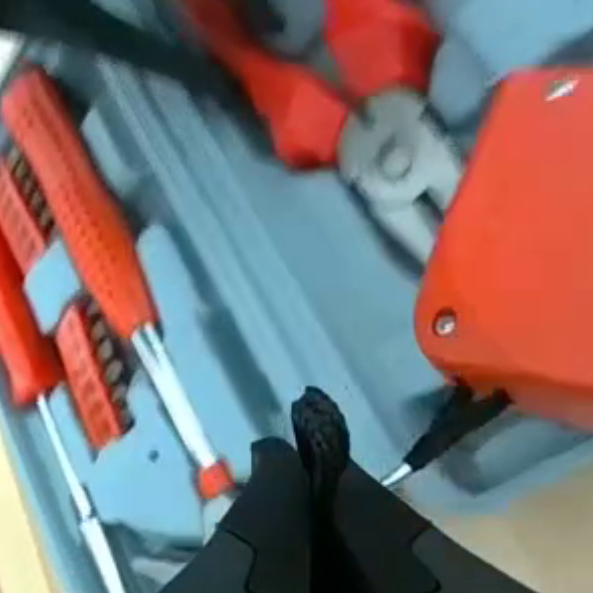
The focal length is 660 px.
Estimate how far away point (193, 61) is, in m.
0.165
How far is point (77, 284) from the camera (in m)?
0.215
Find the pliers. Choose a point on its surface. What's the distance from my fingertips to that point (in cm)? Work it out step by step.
Where the fingertips would meet: pixel (311, 475), depth ≈ 10.9 cm
Pliers: pixel (364, 129), depth ≈ 14.7 cm
Ahead = object depth - fingertip depth = 14.7 - 10.9 = 3.8 cm
Right of the fingertips ≈ 1.6 cm
Down from the fingertips ≈ -7.1 cm
Total distance = sqrt(ahead^2 + right^2 + down^2) = sqrt(3.8^2 + 1.6^2 + (-7.1)^2) = 8.2 cm
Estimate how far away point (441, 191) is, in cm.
13.7
